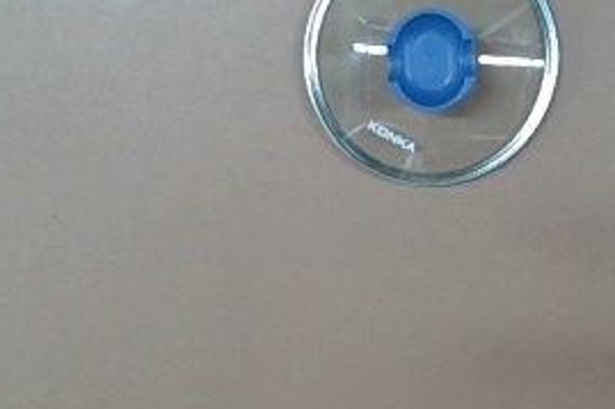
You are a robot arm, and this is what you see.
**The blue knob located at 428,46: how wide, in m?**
0.054 meters

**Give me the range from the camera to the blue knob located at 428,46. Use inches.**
21.8 inches

